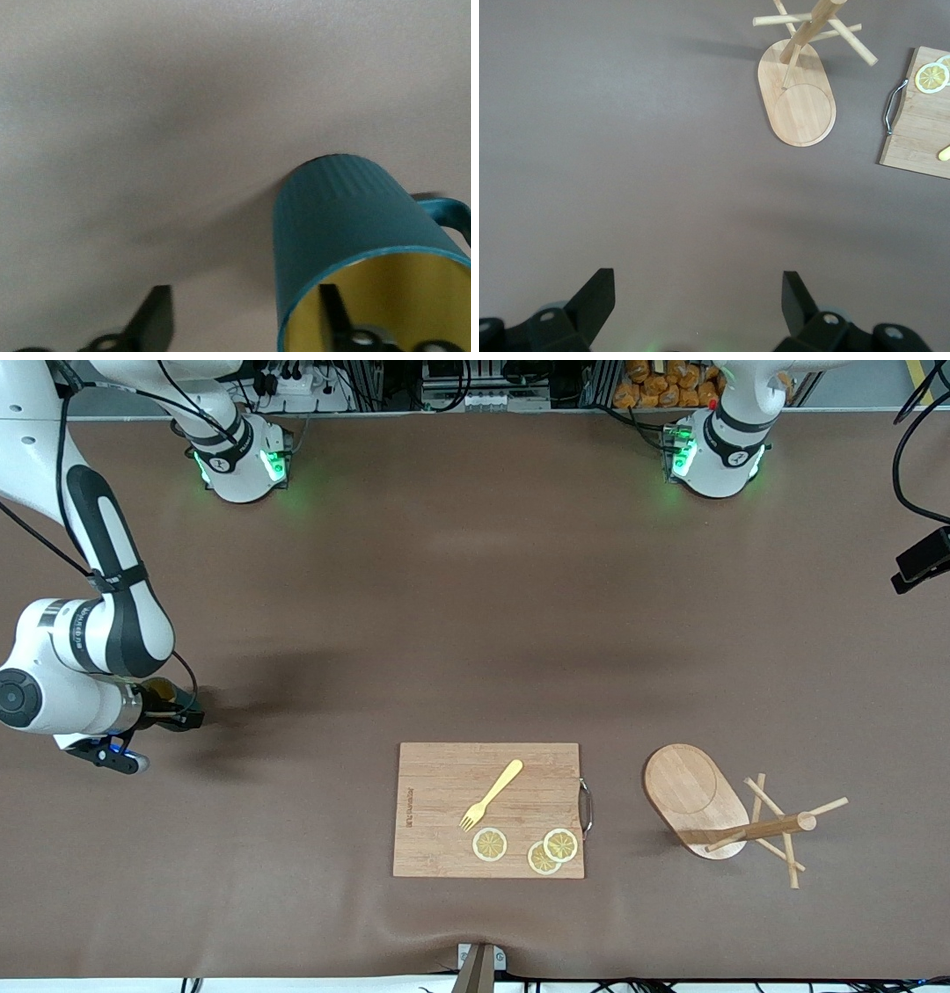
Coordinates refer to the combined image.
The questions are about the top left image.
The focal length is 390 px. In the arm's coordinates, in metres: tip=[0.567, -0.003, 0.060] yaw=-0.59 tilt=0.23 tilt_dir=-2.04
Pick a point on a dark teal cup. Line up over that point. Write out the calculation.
Dark teal cup: pixel (365, 228)
Going straight down, the gripper lands at: (248, 226)
Error right in the image ≈ 0.046 m
Error up in the image ≈ 0.038 m
Image right, in the arm's axes = (cos(yaw), sin(yaw)) = (cos(-0.59), sin(-0.59)) = (0.831, -0.556)
Image up, in the arm's axes = (-sin(yaw), cos(yaw)) = (0.556, 0.831)
Move = error right × image right + error up × image up = 0.046 × (0.831, -0.556) + 0.038 × (0.556, 0.831) = (0.059, 0.006) m
New position = tip + move = (0.567, -0.003) + (0.059, 0.006) = (0.626, 0.003) m
Length of the move = √(0.059² + 0.006²) = 0.059 m
Lined up before the move (within 0.02 m)? 0.059 ≥ 0.02, so no
